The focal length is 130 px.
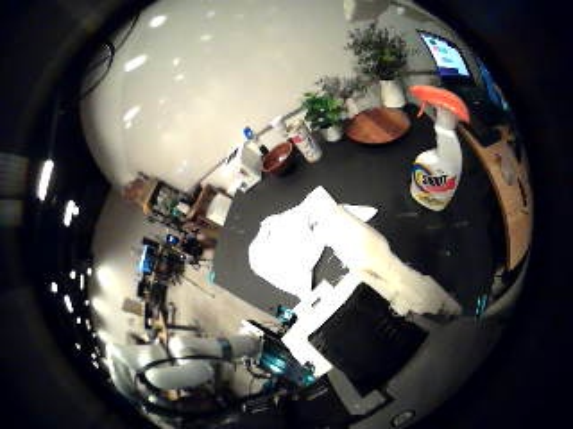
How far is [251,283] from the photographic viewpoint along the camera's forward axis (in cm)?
47.4

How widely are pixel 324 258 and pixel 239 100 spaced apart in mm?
938

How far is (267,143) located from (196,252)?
2.842m

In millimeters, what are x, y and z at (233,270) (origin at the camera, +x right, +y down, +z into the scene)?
(-232, 271, 568)

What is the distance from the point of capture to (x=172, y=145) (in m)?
0.997

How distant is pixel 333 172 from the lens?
18.75 inches

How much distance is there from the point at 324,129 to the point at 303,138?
0.356 feet

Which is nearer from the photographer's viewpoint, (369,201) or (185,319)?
(369,201)

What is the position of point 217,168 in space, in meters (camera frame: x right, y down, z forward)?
(-0.673, -0.429, 1.248)

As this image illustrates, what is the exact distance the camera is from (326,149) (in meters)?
0.557

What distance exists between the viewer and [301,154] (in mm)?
652

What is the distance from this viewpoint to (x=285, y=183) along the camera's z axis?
2.035ft

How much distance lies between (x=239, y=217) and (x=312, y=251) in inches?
19.84

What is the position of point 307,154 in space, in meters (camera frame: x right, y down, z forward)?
(0.094, -0.239, 0.541)

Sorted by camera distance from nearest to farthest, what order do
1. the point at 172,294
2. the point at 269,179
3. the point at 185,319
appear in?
the point at 269,179
the point at 185,319
the point at 172,294

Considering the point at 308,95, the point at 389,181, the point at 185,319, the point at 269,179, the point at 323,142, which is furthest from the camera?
the point at 185,319

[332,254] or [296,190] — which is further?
[296,190]

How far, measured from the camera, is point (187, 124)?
0.799m

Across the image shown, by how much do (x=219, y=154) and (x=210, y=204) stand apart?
58.7 centimetres

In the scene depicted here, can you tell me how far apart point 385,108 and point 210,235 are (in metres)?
1.912

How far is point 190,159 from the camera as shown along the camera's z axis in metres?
1.166

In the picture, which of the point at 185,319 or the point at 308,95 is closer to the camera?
the point at 308,95

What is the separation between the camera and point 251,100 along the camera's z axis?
0.649 meters
